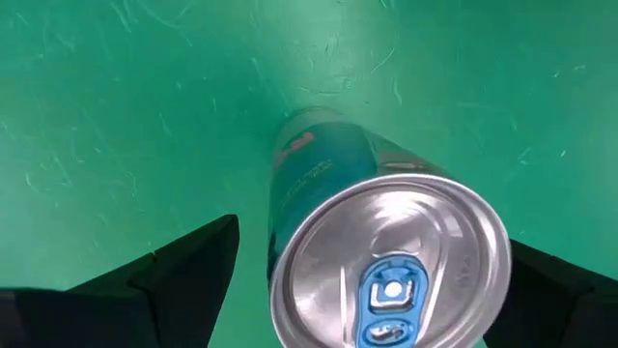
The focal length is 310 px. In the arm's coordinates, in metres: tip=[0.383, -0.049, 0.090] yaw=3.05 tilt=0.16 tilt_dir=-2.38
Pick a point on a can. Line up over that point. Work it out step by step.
Can: pixel (389, 246)
Going straight down, the gripper lands at: (343, 228)
Gap right in the picture ≈ 0.002 m
Gap up in the picture ≈ 0.012 m, after correcting for the viewing angle (in raw pixels, the point is below the landing spot)
Picture right, in the arm's axes = (cos(yaw), sin(yaw)) = (cos(3.05), sin(3.05)) = (-0.996, 0.091)
Picture up, in the arm's axes = (-sin(yaw), cos(yaw)) = (-0.091, -0.996)
Move = gap right * picture right + gap up * picture up = 0.002 * (-0.996, 0.091) + 0.012 * (-0.091, -0.996) = (-0.003, -0.012) m
Target = tip + move = (0.383, -0.049) + (-0.003, -0.012) = (0.380, -0.061) m
Length of the move = sqrt((-0.003)^2 + (-0.012)^2) = 0.012 m
Lined up to begin with (within 0.02 m)? 0.012 < 0.02, so yes
